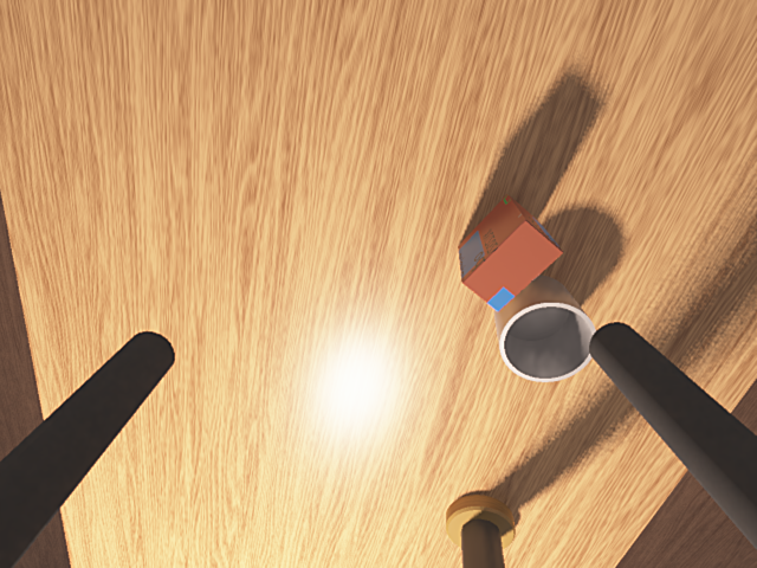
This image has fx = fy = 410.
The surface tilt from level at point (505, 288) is 0 degrees.
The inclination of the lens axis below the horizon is 65 degrees.
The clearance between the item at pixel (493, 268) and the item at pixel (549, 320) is 2.4 cm.
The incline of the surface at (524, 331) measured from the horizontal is 0 degrees.
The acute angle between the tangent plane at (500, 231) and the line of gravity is 0 degrees.
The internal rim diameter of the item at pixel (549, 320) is 7.4 cm.
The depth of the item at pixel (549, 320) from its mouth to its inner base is 6.3 cm.
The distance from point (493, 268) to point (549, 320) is 14.6 cm.
